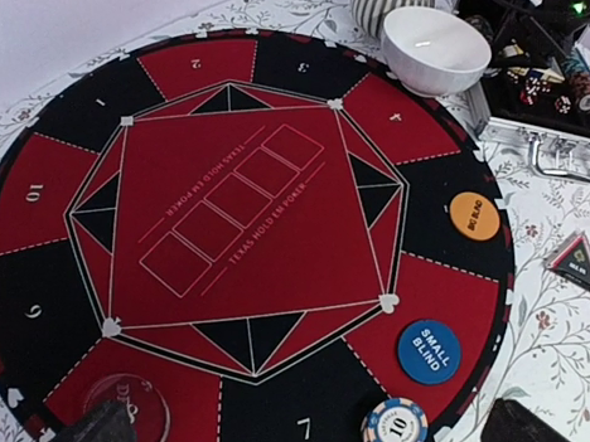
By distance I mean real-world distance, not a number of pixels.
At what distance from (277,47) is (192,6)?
0.136m

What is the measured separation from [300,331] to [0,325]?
232 mm

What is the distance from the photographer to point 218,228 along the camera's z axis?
0.333 m

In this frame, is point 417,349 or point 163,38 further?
point 163,38

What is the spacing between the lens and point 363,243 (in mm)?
336

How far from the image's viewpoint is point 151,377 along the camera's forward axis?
26.9 centimetres

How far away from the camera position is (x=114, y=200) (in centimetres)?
33.8

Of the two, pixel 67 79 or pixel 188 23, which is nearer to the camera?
pixel 67 79

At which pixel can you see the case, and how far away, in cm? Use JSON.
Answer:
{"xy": [545, 145], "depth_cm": 40.3}

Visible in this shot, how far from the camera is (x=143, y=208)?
1.106ft

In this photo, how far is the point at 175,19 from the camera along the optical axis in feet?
1.586

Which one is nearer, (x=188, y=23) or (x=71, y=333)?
(x=71, y=333)

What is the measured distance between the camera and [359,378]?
280 mm

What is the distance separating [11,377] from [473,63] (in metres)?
0.497

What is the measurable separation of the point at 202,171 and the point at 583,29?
0.429 meters

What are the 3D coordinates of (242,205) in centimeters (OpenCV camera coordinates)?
(-4.2, -1.2, 34.6)

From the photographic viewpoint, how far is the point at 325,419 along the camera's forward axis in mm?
264

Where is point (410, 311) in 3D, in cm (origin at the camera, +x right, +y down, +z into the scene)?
(8.6, 6.8, 30.8)
